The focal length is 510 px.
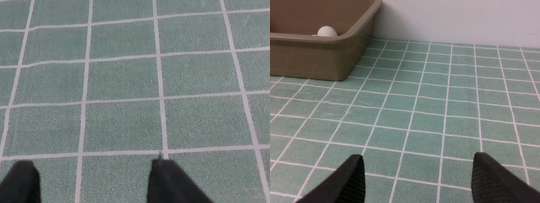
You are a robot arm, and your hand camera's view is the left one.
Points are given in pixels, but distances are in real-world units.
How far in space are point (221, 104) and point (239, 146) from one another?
31mm

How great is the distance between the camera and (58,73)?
0.343m

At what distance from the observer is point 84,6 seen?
1.280 feet

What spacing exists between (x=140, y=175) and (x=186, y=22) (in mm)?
131

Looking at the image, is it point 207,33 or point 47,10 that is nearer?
point 207,33

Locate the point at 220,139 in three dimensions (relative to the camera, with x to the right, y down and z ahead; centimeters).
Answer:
(4.8, 2.1, 29.8)

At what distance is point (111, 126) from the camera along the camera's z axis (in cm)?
30.9

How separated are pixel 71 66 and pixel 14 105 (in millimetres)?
48

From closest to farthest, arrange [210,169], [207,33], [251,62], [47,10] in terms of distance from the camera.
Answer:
[210,169], [251,62], [207,33], [47,10]

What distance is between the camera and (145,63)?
34.3 centimetres

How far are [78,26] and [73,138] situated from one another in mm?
103

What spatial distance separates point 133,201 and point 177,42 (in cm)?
12.6

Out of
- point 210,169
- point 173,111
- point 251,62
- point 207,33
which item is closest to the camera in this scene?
point 210,169

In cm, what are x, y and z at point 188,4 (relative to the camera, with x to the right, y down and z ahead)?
(3.9, -7.1, 38.1)

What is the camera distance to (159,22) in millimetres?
371

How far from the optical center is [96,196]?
0.278m

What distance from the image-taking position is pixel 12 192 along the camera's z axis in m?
0.096

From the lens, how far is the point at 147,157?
293 millimetres

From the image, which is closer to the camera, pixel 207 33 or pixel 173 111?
pixel 173 111

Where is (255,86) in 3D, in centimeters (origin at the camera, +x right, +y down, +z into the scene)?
(7.3, -0.9, 32.3)

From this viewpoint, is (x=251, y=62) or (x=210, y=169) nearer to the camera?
(x=210, y=169)

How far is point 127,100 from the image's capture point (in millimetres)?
322

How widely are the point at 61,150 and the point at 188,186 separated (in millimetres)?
204
